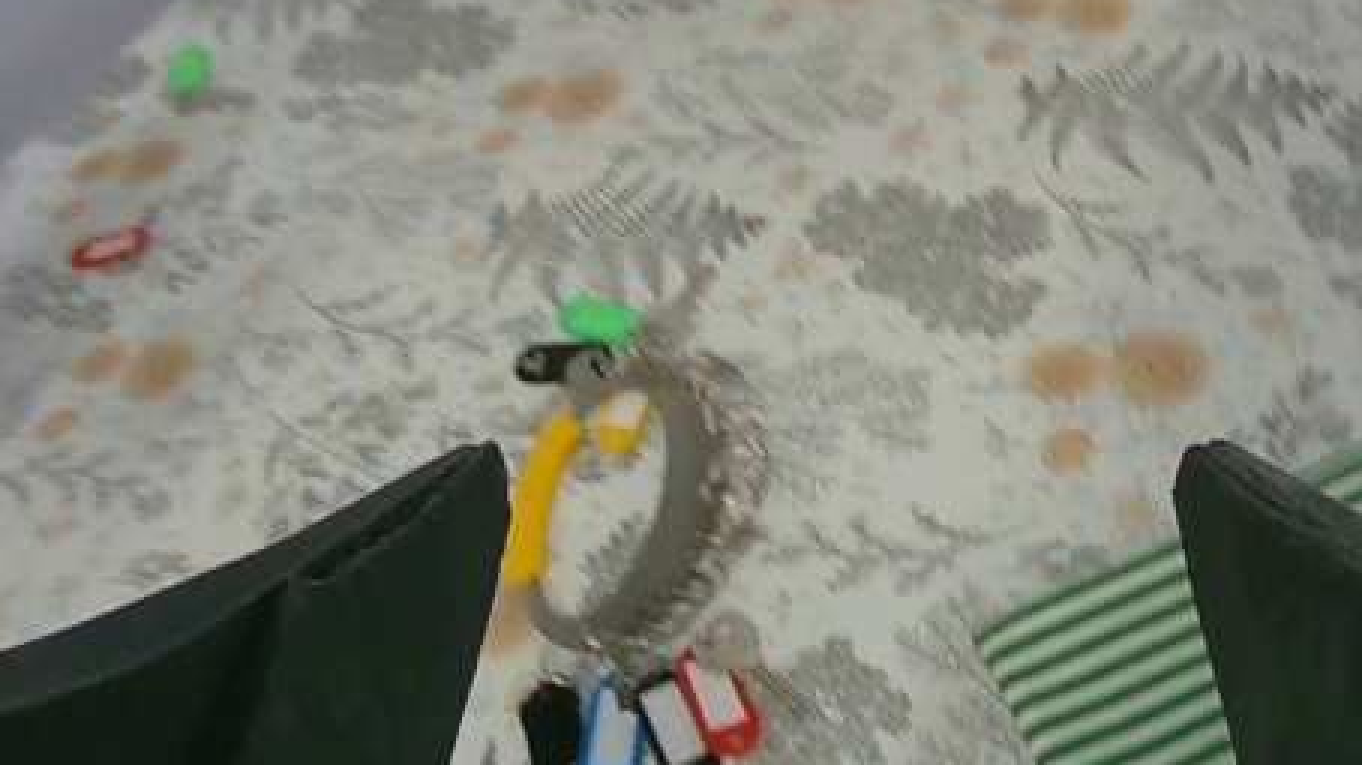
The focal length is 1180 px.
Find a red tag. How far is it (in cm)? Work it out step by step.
Pixel: (724, 706)
Opposite edges: (704, 668), (743, 752)
Size in pixels = sqrt((743 - 704)^2 + (752 - 668)^2) = 93 px
Physical size ≈ 3.5 cm
Depth = focal length * physical size / size in pixels = 1180 * 3.5 / 93 = 44.4 cm
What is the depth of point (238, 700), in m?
0.084
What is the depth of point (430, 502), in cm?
12.2
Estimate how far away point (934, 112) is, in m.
0.612
